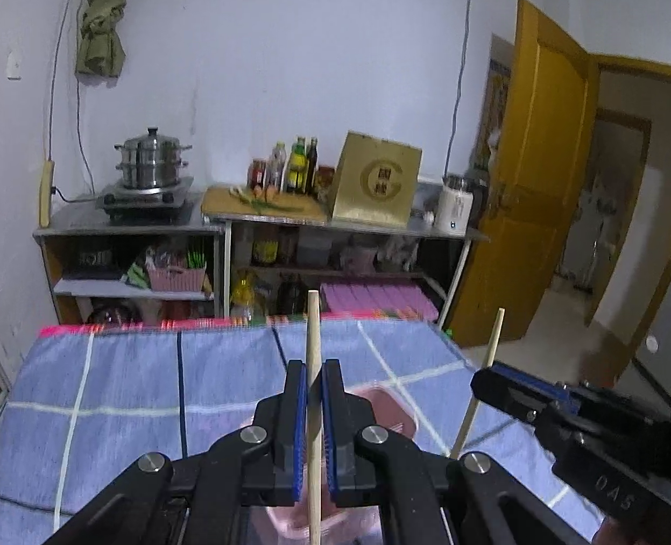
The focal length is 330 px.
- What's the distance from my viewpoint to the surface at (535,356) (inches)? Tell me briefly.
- The depth of the surface at (535,356) is 73.0 in.
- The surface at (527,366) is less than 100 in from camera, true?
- yes
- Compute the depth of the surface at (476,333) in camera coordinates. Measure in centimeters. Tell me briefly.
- Seen from the camera, the surface at (476,333) lies at a depth of 176.8 cm.
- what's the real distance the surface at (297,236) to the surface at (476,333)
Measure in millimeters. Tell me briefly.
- From the surface at (297,236) to the surface at (476,333) it is 1144 mm.
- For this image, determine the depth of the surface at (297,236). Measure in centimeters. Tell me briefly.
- The camera is separated from the surface at (297,236) by 149.6 cm.
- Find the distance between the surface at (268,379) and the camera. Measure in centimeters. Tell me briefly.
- From the viewpoint of this photo, the surface at (268,379) is 46.2 cm away.
